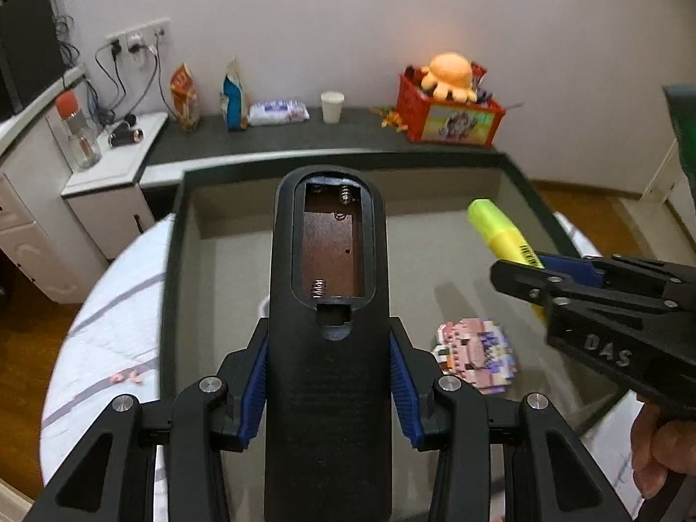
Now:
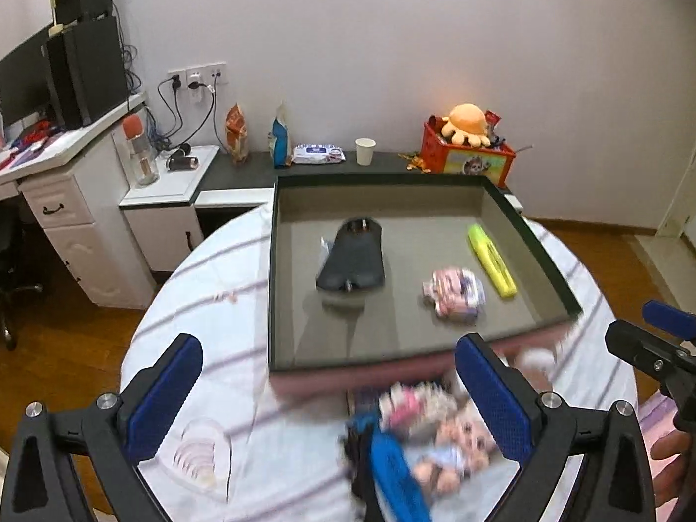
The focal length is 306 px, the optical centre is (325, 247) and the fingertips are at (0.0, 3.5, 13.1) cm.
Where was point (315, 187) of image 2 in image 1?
[248, 180]
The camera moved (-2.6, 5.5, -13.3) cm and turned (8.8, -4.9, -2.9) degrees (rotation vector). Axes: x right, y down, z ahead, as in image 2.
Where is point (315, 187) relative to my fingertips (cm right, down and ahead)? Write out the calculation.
In image 1: (248, 180)
Lens distortion: small
Without the rotation = (248, 180) rotated by (-8.8, 4.9, 2.9) degrees = (279, 226)
Disparity in y = 226 - 187 = 39 px
Pixels from centre = 226 - 247 = -21 px
Depth = (focal length * move down - pixels from centre * move ahead) / disparity = (306 * 5.5 - (-21) * (-13.3)) / 39 = (1683 - 279.3) / 39 = 1403.7 / 39 = 36.0 cm
Right of the camera: about -1.2 cm
Down from the camera: about -7.2 cm
From the fingertips = (right, down, depth) - fingertips = (-1.2, -7.2, 36.0) - (0.0, 3.5, 13.1) = (-1.2, -10.7, 22.9) cm
Would closing now pinch that exact spot? no
